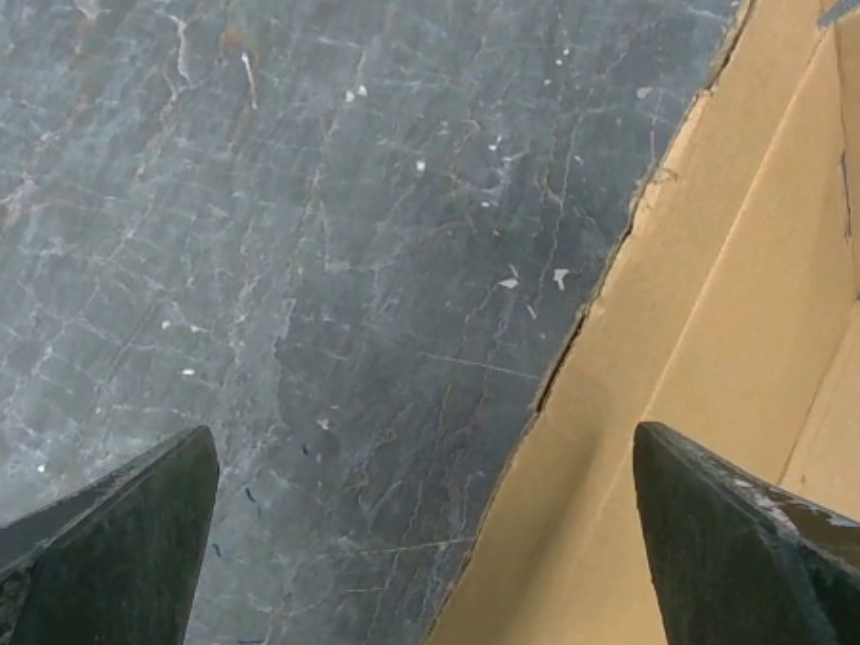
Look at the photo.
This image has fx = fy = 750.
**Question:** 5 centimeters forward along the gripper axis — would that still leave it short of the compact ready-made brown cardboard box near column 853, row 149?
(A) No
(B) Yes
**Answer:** (B)

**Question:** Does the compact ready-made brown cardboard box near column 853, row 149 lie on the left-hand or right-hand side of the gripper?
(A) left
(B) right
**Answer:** (B)

